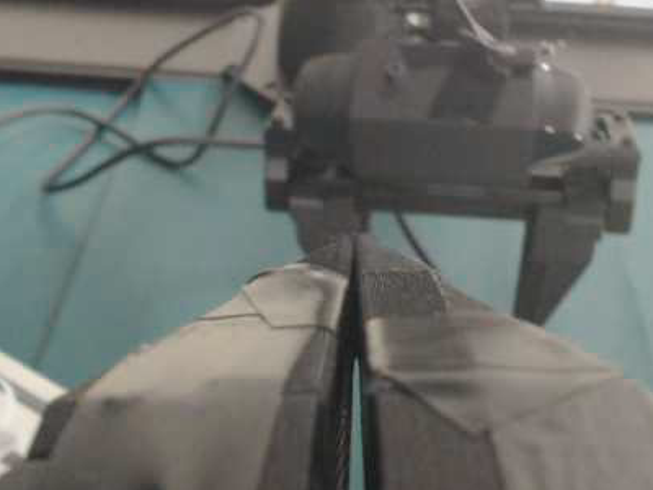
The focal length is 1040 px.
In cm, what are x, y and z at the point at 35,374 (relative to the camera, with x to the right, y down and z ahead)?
(-14.0, 6.3, 51.0)

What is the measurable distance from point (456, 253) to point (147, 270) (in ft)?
0.61

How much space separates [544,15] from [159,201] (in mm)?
413

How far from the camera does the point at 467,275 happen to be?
623 mm

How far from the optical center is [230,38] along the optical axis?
2.738 ft

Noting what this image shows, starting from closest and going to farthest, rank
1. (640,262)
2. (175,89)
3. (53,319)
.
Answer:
(53,319) < (640,262) < (175,89)

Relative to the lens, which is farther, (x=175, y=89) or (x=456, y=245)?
(x=175, y=89)

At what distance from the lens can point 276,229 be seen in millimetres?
649

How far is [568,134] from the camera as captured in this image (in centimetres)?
36.8

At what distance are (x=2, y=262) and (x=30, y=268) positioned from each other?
1.7 centimetres

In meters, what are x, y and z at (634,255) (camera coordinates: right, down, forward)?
(0.192, 0.007, 0.644)

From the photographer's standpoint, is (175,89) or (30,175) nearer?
(30,175)

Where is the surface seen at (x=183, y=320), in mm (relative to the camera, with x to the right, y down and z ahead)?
(-79, 42, 582)

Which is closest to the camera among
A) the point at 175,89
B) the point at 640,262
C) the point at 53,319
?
the point at 53,319

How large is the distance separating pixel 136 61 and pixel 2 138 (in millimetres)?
138

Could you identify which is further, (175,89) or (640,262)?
(175,89)

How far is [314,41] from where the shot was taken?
0.74 meters

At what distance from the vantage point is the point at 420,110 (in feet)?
1.19

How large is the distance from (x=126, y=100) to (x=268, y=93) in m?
0.10

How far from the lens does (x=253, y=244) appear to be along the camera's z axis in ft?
2.09

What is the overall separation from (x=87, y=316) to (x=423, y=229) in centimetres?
21.3

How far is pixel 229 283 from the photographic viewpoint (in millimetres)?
607

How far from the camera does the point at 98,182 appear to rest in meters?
0.68
